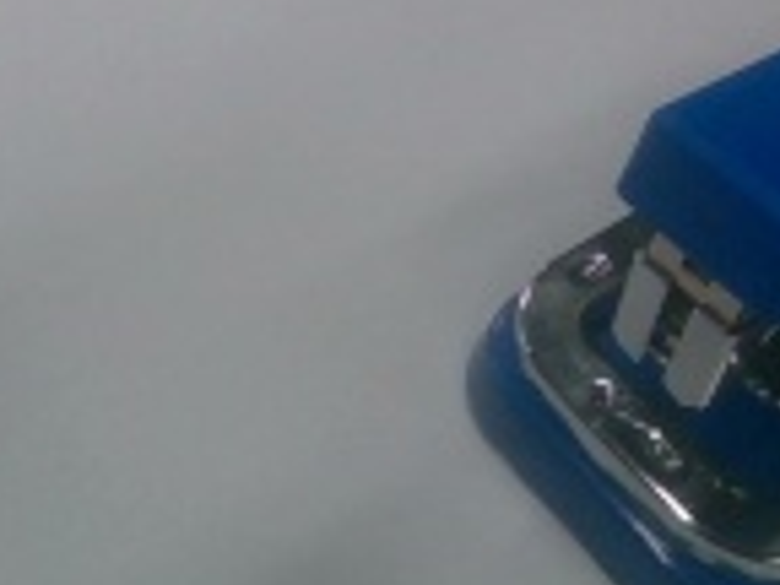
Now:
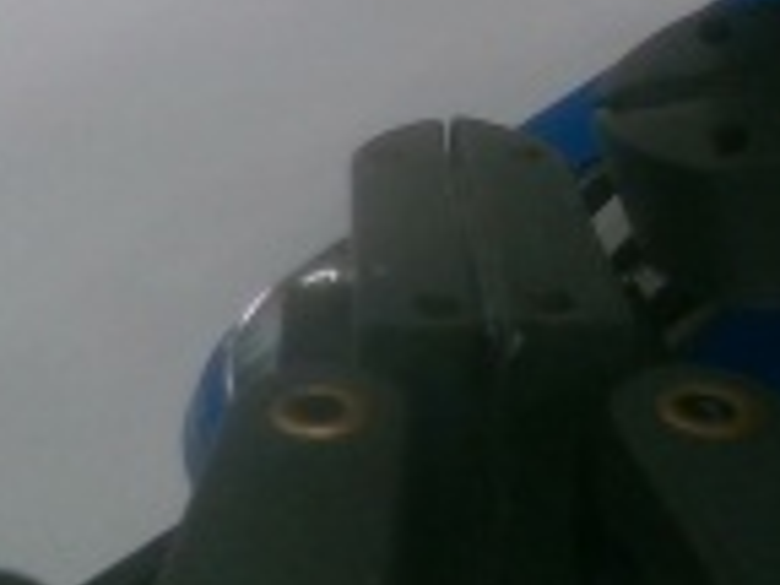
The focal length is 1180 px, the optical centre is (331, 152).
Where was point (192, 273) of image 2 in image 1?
[443, 259]
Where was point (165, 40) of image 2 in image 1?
[415, 78]
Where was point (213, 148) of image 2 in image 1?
[458, 164]
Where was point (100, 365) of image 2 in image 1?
[370, 322]
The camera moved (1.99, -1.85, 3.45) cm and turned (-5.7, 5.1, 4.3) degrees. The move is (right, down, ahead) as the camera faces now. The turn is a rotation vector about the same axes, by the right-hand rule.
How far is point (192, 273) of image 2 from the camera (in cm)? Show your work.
In image 1: (443, 259)
Lens distortion: small
With the camera's turn undone = (443, 259) rotated by (5.7, -5.1, -4.3) degrees = (341, 136)
Shift in x = 341 - 192 = 149 px
Pixels from centre = 341 - 331 = 10 px
Depth = (focal length × move right - pixels from centre × move ahead) / shift = (1180 × 1.99 - 10 × 3.45) / 149 = (2348.2 - 34.5) / 149 = 2313.7 / 149 = 15.5 cm
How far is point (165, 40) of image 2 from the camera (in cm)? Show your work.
In image 1: (415, 78)
Lens distortion: small
With the camera's turn undone = (415, 78) rotated by (5.7, -5.1, -4.3) degrees = (300, -43)
Shift in x = 300 - 165 = 135 px
Pixels from centre = 300 - 331 = -31 px
Depth = (focal length × move right - pixels from centre × move ahead) / shift = (1180 × 1.99 - (-31) × 3.45) / 135 = (2348.2 - (-106.95)) / 135 = 2455.15 / 135 = 18.2 cm
